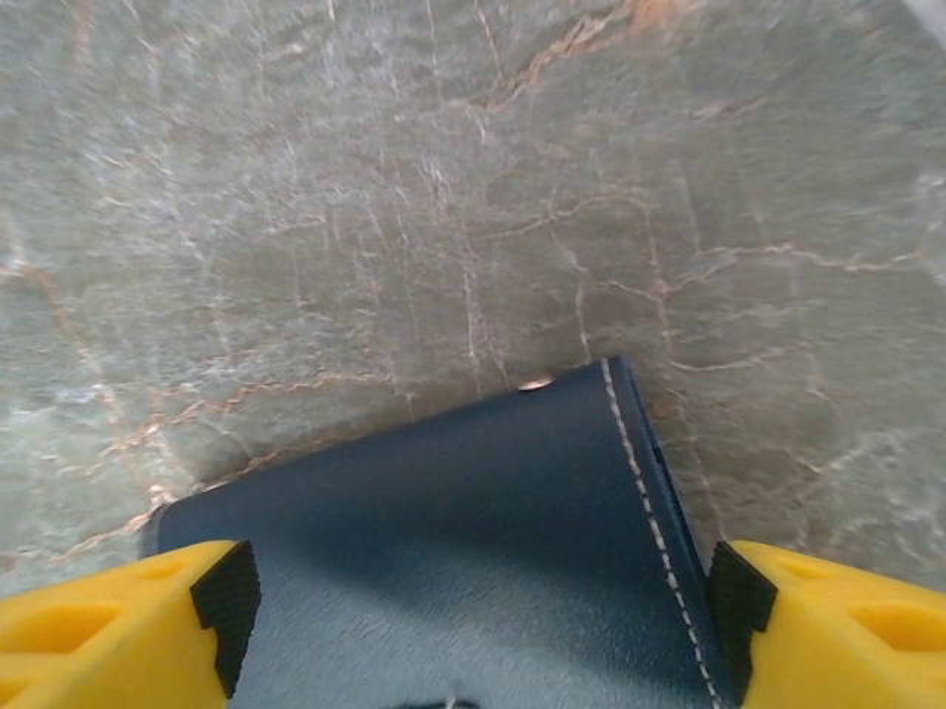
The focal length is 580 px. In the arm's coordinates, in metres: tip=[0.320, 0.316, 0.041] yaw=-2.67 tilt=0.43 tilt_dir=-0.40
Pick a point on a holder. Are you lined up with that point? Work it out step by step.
Holder: pixel (473, 504)
Going straight down, the gripper lands at: (494, 544)
Error right in the picture ≈ -0.004 m
Error up in the picture ≈ 0.007 m
Picture right, in the arm's axes = (cos(yaw), sin(yaw)) = (cos(-2.67), sin(-2.67)) = (-0.891, -0.454)
Picture up, in the arm's axes = (-sin(yaw), cos(yaw)) = (0.454, -0.891)
Move = error right × picture right + error up × picture up = -0.004 × (-0.891, -0.454) + 0.007 × (0.454, -0.891) = (0.007, -0.004) m
New position = tip + move = (0.320, 0.316) + (0.007, -0.004) = (0.327, 0.312) m
Distance to move = √(0.007² + (-0.004)²) = 0.008 m
Lined up (within 0.02 m)? 0.008 < 0.02, so yes
